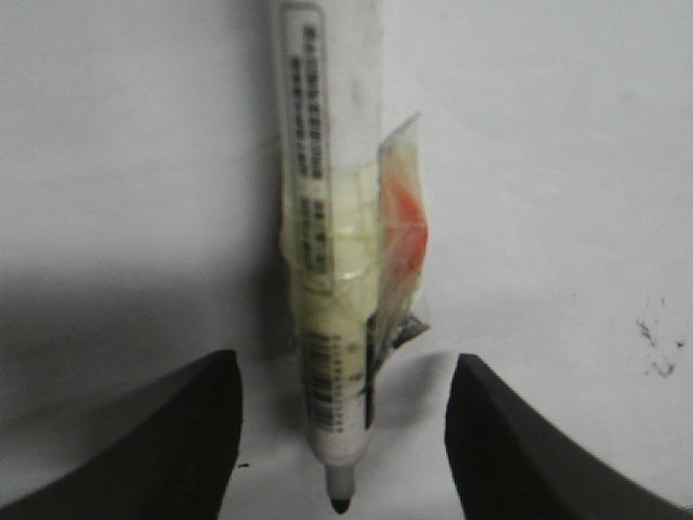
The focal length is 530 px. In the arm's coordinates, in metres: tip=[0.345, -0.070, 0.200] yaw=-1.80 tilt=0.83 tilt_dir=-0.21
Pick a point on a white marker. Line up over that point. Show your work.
White marker: at (326, 38)
Going straight down, the gripper lands at: (345, 390)
Error right in the image ≈ -0.005 m
Error up in the image ≈ 0.033 m
Image right, in the arm's axes = (cos(yaw), sin(yaw)) = (cos(-1.80), sin(-1.80)) = (-0.227, -0.974)
Image up, in the arm's axes = (-sin(yaw), cos(yaw)) = (0.974, -0.227)
Move = error right · image right + error up · image up = -0.005 · (-0.227, -0.974) + 0.033 · (0.974, -0.227) = (0.033, -0.003) m
Target = tip + move = (0.345, -0.070) + (0.033, -0.003) = (0.378, -0.073) m
Distance to move = √(0.033² + (-0.003)²) = 0.033 m
Lined up before moving (within 0.02 m)? 0.033 ≥ 0.02, so no
